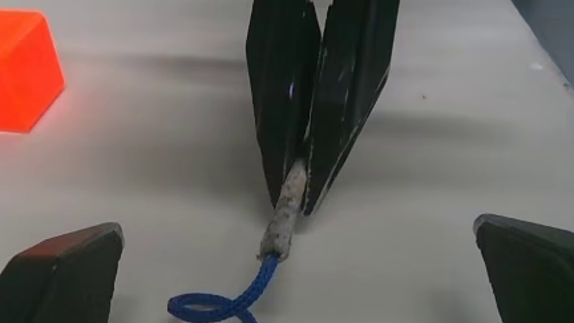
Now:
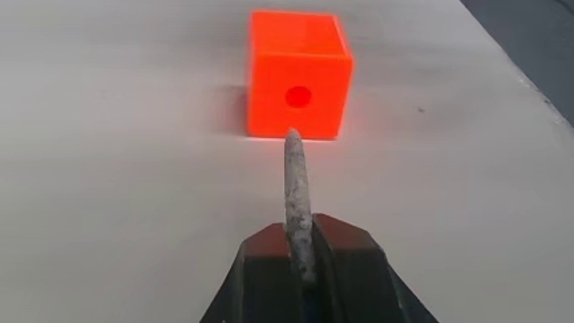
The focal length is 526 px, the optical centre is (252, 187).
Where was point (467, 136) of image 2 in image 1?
[466, 121]
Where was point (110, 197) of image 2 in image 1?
[105, 179]
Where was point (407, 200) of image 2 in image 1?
[385, 185]
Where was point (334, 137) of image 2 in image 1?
moved
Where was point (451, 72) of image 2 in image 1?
[466, 55]
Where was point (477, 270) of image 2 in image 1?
[440, 256]
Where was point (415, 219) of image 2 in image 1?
[388, 205]
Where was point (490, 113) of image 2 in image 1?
[499, 98]
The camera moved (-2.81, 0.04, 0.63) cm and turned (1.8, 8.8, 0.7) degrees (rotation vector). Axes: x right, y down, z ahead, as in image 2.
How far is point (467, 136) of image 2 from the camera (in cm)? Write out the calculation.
Match in image 1: (466, 121)
Lens distortion: small
Without the rotation = (466, 121) rotated by (-1.8, -8.8, -0.7) degrees = (375, 139)
Parallax in x = 375 - 467 = -92 px
Pixels from centre = 375 - 252 = 123 px
Depth = (focal length * move right - pixels from centre * move ahead) / parallax = (526 * (-2.81) - 123 * 0.63) / (-92) = (-1478.06 - 77.49) / (-92) = -1555.55 / (-92) = 16.9 cm
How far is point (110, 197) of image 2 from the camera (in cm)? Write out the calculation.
Match in image 1: (105, 179)
Lens distortion: small
Without the rotation = (105, 179) rotated by (-1.8, -8.8, -0.7) degrees = (13, 198)
Parallax in x = 13 - 110 = -97 px
Pixels from centre = 13 - 252 = -239 px
Depth = (focal length * move right - pixels from centre * move ahead) / parallax = (526 * (-2.81) - (-239) * 0.63) / (-97) = (-1478.06 - (-150.57)) / (-97) = -1327.49 / (-97) = 13.7 cm
